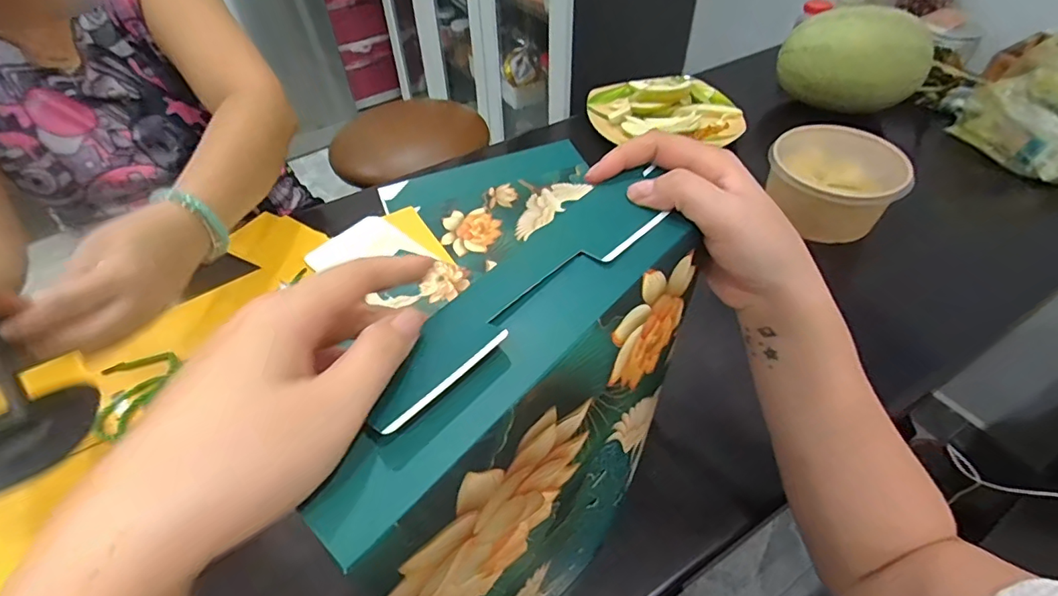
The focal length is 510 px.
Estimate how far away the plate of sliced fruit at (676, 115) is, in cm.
79.6
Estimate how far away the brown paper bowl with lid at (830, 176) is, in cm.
60.9
